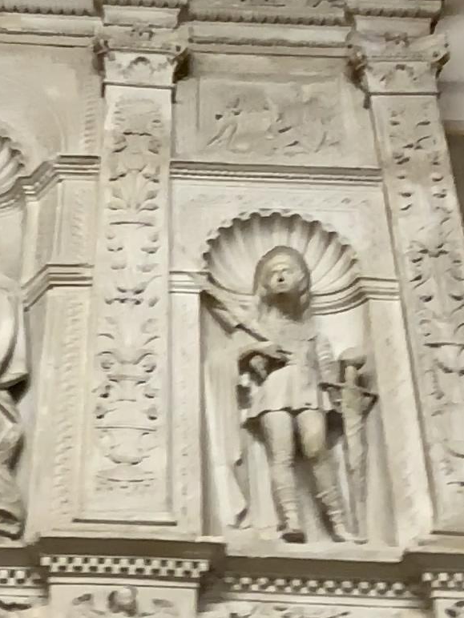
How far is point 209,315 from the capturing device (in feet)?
7.81

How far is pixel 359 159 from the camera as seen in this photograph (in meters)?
2.66

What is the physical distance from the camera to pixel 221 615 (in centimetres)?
191

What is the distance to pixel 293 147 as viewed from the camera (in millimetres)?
2686

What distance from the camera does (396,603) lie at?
1951 millimetres

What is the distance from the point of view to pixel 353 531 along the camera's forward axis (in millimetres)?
2139

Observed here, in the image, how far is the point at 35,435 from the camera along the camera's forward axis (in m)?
2.12
